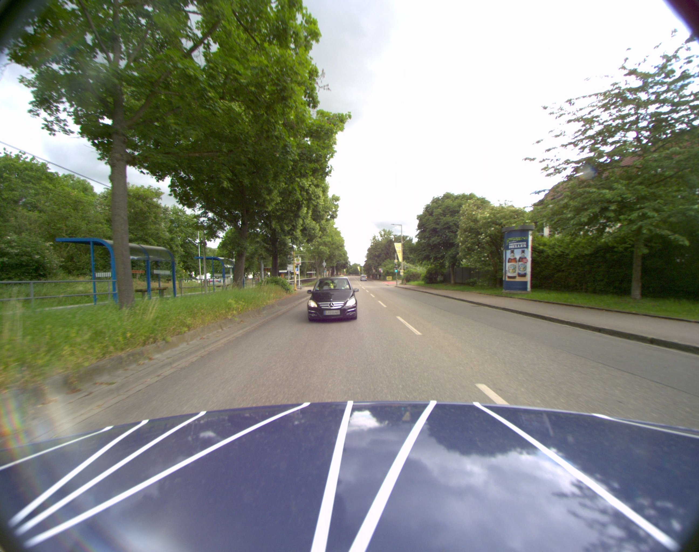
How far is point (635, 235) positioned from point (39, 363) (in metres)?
15.8

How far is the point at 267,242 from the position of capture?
19.1 metres

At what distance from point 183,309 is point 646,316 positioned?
45.1 feet

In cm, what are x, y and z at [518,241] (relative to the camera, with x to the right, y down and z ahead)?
(965, -215, 1409)

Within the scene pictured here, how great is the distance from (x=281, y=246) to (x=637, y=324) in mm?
17842

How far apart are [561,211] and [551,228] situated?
1183 mm

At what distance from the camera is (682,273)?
30.4ft

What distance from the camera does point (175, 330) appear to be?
537 centimetres

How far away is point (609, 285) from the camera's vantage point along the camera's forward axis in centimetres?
1217

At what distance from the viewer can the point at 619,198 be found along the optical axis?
757 centimetres

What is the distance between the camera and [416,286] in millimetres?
31868

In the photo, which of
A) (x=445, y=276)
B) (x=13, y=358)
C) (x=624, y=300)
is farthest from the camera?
(x=445, y=276)

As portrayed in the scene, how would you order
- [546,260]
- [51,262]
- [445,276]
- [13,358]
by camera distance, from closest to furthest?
[13,358] → [546,260] → [51,262] → [445,276]

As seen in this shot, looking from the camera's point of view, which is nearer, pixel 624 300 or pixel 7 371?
pixel 7 371

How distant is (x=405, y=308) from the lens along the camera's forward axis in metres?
12.7

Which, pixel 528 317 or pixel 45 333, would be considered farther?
pixel 528 317

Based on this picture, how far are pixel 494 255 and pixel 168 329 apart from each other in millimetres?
22002

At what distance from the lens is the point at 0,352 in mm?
3168

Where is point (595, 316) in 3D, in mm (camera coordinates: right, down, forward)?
(8509, 1319, 8522)

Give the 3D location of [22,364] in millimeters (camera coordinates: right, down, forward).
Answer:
(-4201, 1097, 3142)

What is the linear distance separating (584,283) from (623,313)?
630 centimetres

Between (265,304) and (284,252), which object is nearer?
(265,304)

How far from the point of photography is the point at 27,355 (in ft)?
10.5
